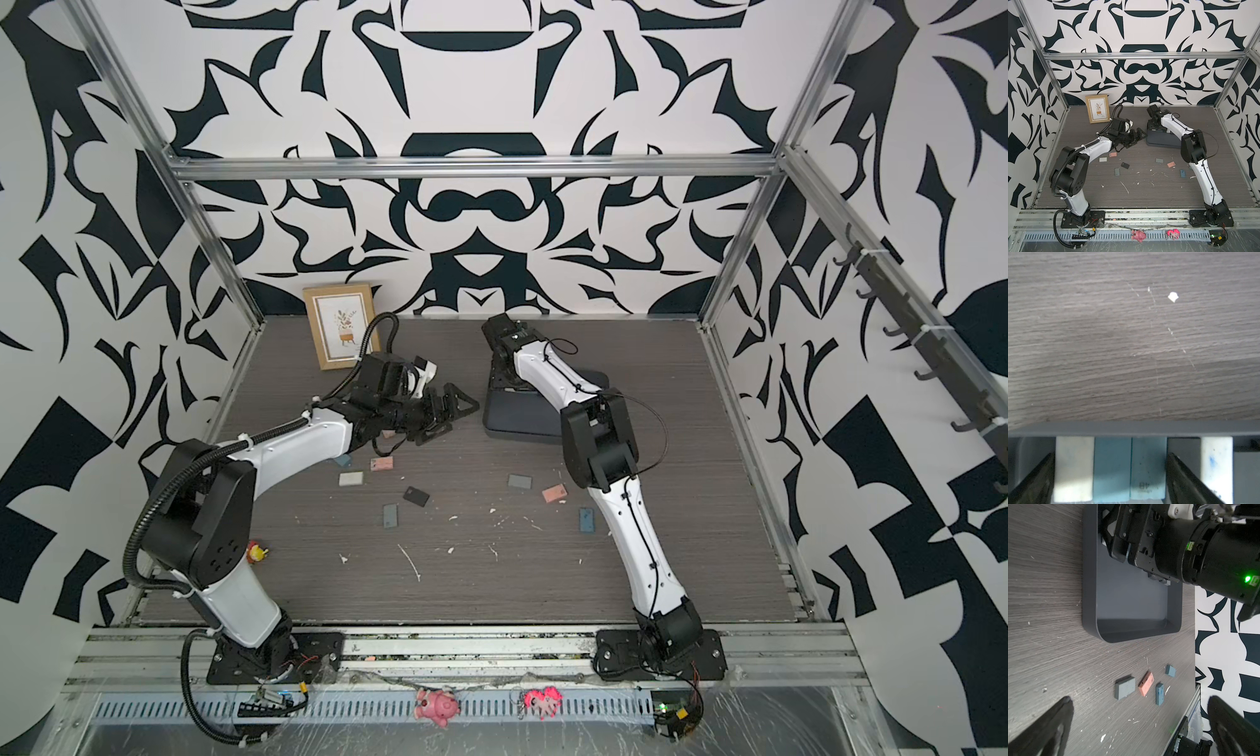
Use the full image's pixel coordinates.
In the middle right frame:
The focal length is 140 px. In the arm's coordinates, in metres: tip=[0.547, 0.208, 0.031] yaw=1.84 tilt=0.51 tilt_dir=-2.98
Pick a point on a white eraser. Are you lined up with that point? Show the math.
White eraser: at (1073, 467)
Where the gripper would land: (1115, 459)
Offset right in the picture ≈ -0.025 m
Offset up in the picture ≈ 0.002 m
Picture right, in the arm's axes = (cos(yaw), sin(yaw)) = (cos(1.84), sin(1.84)) = (-0.266, 0.964)
Picture up, in the arm's axes = (-sin(yaw), cos(yaw)) = (-0.964, -0.266)
Move = offset right × picture right + offset up × picture up = -0.025 × (-0.266, 0.964) + 0.002 × (-0.964, -0.266) = (0.005, -0.025) m
Goal = tip + move = (0.547, 0.208) + (0.005, -0.025) = (0.552, 0.183) m
Length of the move = √(0.005² + (-0.025)²) = 0.025 m
Lined up (within 0.02 m)? 0.025 ≥ 0.02, so no
